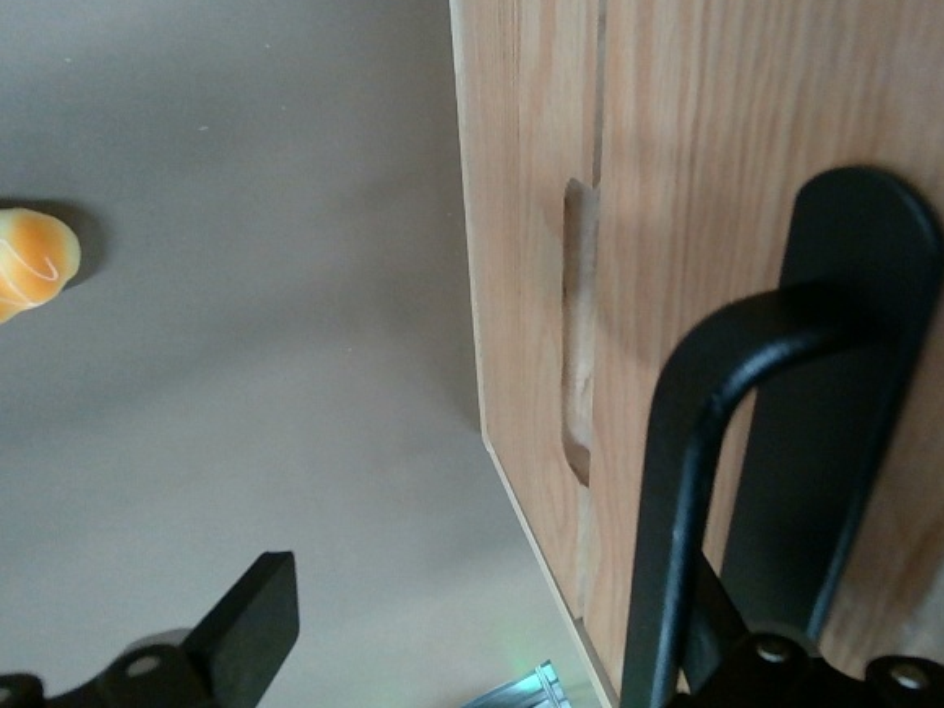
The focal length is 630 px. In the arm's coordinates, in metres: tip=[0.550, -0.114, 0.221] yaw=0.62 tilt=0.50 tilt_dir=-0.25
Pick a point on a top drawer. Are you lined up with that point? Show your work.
Top drawer: at (782, 139)
Spot straight below the gripper: (364, 228)
Error right in the image ~ 0.058 m
Error up in the image ~ 0.099 m
Image right, in the arm's axes = (cos(yaw), sin(yaw)) = (cos(0.62), sin(0.62)) = (0.814, 0.581)
Image up, in the arm's axes = (-sin(yaw), cos(yaw)) = (-0.581, 0.814)
Move = error right * image right + error up * image up = 0.058 * (0.814, 0.581) + 0.099 * (-0.581, 0.814) = (-0.010, 0.114) m
Goal = tip + move = (0.550, -0.114) + (-0.010, 0.114) = (0.540, 0.000) m
Length of the move = sqrt((-0.010)**2 + 0.114**2) = 0.114 m
Lined up (within 0.02 m)? 0.114 >= 0.02, so no
